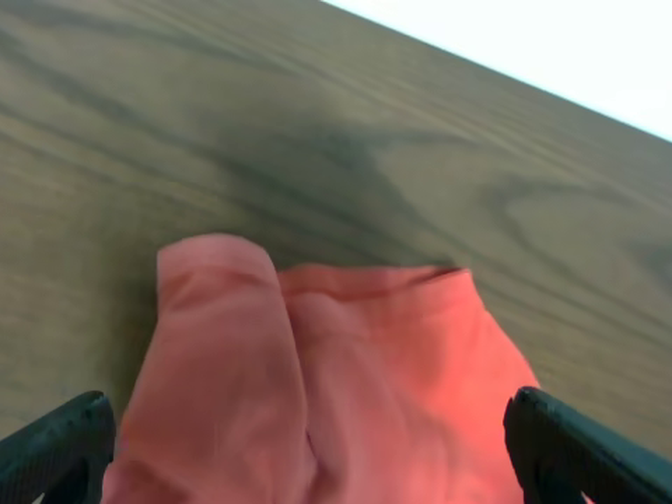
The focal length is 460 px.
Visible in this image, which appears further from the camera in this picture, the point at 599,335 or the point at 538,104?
the point at 538,104

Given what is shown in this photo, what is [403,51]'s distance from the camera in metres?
0.284

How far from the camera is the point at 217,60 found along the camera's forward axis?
239 millimetres

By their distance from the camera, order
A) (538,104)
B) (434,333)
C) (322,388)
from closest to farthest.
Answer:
(322,388) → (434,333) → (538,104)

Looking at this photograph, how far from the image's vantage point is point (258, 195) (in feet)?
0.715

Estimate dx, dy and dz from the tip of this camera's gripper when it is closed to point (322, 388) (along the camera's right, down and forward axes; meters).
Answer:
(0.001, 0.020, 0.087)

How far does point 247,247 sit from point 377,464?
0.102m

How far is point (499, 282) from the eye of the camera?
0.798 feet

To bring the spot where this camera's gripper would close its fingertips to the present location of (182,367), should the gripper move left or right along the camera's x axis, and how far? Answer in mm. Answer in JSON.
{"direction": "left", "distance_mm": 48}

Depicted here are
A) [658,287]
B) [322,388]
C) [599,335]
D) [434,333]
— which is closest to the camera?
[322,388]

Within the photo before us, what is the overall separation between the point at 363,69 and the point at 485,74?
0.282 feet

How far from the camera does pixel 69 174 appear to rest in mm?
194

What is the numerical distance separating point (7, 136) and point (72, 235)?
0.183 feet

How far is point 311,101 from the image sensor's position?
9.79 inches

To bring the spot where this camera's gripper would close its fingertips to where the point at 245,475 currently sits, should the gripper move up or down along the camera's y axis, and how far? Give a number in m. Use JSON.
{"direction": "down", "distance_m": 0.043}

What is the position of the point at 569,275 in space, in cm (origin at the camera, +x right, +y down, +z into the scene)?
(13.0, 1.3, 26.0)

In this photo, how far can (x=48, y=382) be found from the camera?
163 mm

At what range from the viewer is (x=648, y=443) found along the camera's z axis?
0.774 ft

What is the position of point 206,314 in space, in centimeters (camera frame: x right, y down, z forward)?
(-4.9, 2.3, 16.9)

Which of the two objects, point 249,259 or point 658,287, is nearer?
point 249,259

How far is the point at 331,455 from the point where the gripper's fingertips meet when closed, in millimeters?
90

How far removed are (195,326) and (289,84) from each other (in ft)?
0.483

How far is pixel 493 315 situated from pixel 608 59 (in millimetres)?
177

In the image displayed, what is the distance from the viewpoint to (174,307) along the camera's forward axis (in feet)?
0.558

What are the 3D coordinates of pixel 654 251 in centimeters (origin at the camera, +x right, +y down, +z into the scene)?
(19.5, 0.0, 28.8)

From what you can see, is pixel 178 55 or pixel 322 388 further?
pixel 178 55

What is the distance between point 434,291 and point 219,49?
171 mm
